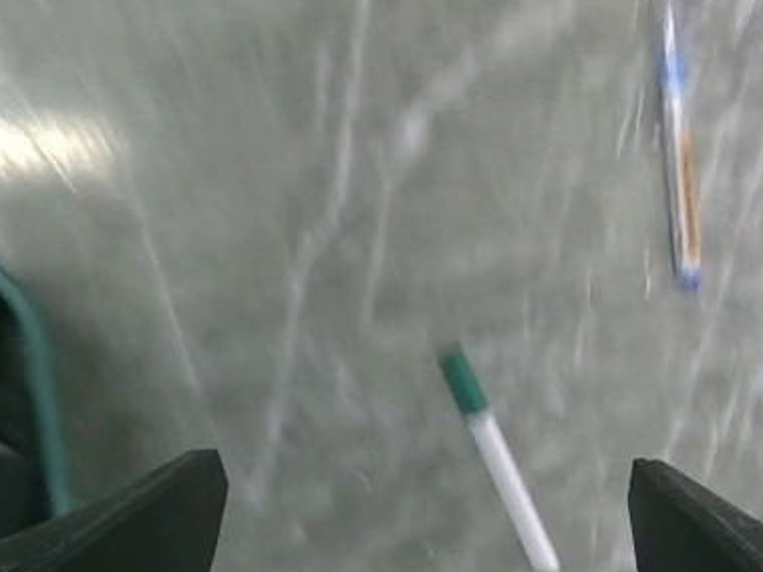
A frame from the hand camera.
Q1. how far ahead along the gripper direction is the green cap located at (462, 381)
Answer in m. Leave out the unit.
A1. 0.14

